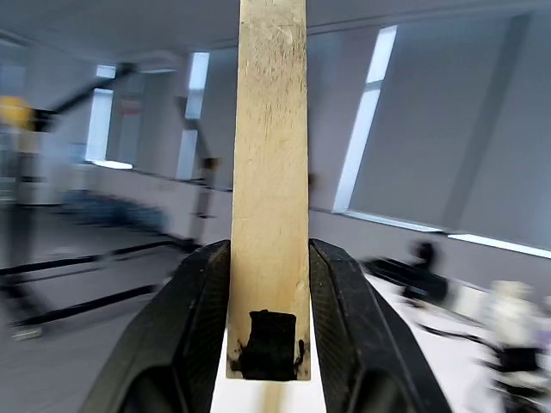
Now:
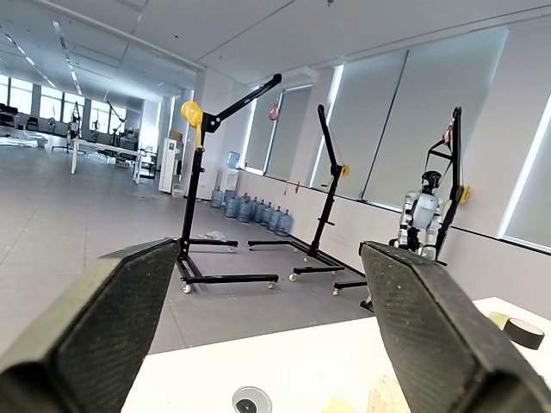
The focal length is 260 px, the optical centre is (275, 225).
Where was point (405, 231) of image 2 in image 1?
hidden
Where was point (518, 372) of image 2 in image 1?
on the gripper
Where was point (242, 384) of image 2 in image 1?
out of view
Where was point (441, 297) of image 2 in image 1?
on the gripper
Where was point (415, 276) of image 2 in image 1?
on the gripper
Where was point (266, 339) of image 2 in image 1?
hidden
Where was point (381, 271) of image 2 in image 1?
on the gripper
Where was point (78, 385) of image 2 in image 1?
on the gripper
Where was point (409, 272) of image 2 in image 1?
on the gripper
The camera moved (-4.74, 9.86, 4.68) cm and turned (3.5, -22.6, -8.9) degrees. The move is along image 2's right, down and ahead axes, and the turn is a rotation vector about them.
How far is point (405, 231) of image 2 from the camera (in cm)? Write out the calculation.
Match in image 1: hidden, so can't triangulate
Depth by eye ~ 194.6 cm
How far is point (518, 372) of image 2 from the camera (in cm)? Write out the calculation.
Match in image 1: it moves with the camera, so can't triangulate
Depth by eye ~ 4.9 cm
